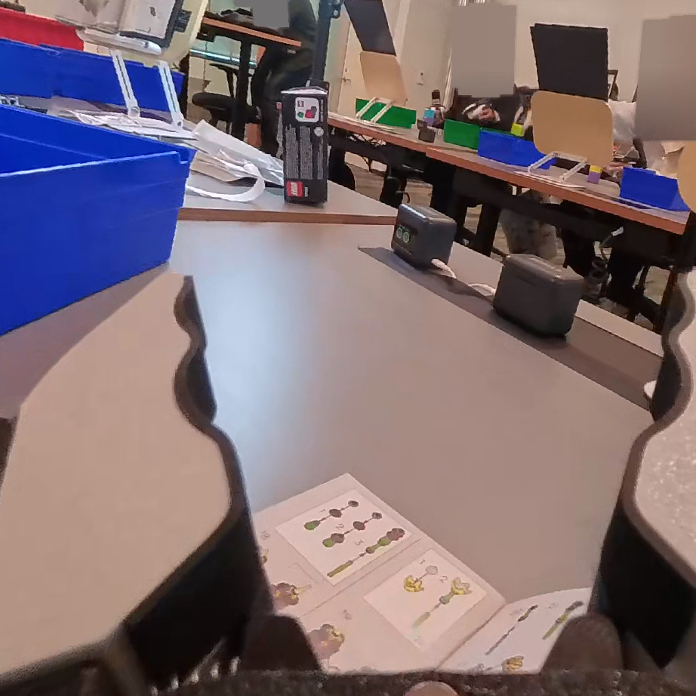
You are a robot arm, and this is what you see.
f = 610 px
Input: What's the camera depth reading for the spot at (452, 233)? Use feet. No need to be exact. Just the number.
Output: 2
Input: What's the distance between the spot at (161, 181) and the spot at (565, 43)? Use feet. No need to be exact. Just the number.
Output: 6
Input: So how far away from us is the spot at (541, 210) in this picture? Use feet. No need to be exact. Just the number.
Output: 7
Input: At what distance from the camera does the spot at (565, 43) appear? Use feet. No need to be exact. Just the number.
Output: 6
Input: How far would I have to move to get from the spot at (541, 210) to the spot at (452, 233) in a straight line? Use feet. No need to be exact. Just the number.
Output: 5
Input: Identify whichever of the spot at (161, 181) and the spot at (106, 177) lies farther from the camera.
Output: spot at (161, 181)
Input: What's the 3D distance the spot at (605, 128) to the spot at (593, 212)? Use feet. No need to be exact. Just the number.
Output: 1
